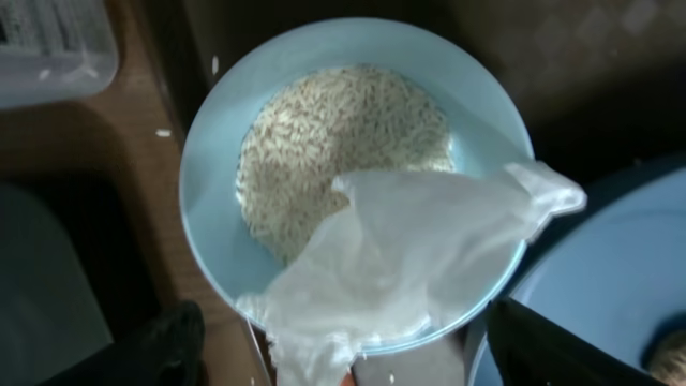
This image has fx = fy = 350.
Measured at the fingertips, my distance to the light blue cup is 82 millimeters.
